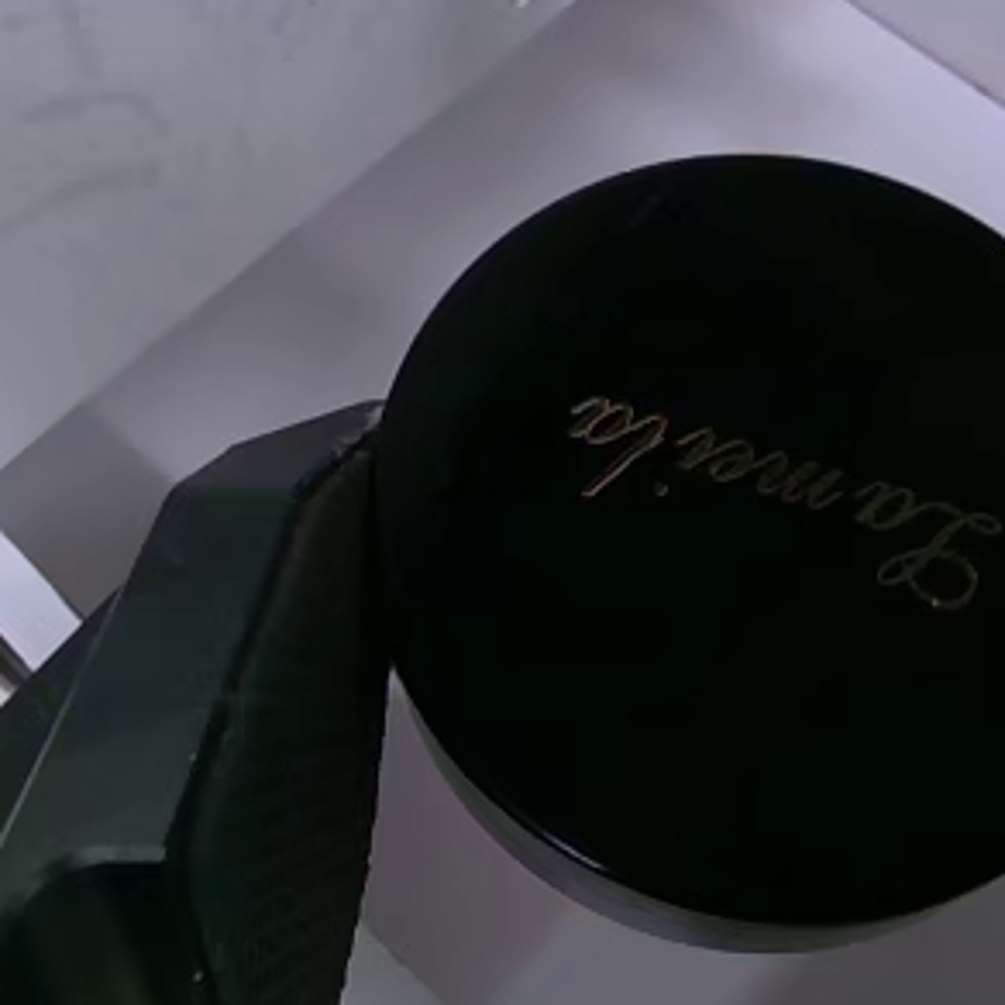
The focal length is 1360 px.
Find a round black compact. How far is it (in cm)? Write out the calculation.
Position in the image: (772, 535)
Endpoints: (724, 159), (822, 941)
Size in the image = √((822 − 724)² + (941 − 159)²) = 788 px
Physical size ≈ 5.0 cm
Depth = focal length × physical size / size in the image = 1360 × 5.0 / 788 = 8.6 cm
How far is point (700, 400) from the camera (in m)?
0.09
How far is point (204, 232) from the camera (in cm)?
10.3
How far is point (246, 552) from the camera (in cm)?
7.1
